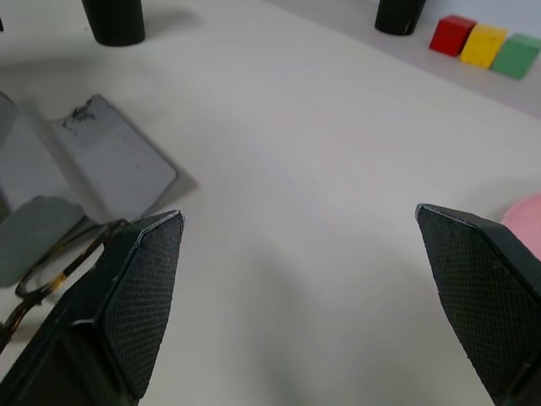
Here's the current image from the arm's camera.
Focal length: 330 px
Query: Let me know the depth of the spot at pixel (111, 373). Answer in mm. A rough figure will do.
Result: 60 mm
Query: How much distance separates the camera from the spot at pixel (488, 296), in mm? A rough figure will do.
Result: 68 mm
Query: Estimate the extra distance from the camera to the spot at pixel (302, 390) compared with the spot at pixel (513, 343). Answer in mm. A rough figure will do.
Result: 79 mm
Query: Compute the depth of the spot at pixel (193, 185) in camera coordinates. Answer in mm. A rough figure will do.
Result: 236 mm
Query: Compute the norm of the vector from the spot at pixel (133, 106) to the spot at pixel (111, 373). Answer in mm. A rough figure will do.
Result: 290 mm
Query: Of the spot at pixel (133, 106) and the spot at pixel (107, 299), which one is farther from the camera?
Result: the spot at pixel (133, 106)
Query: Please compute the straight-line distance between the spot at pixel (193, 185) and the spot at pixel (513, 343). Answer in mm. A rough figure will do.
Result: 204 mm
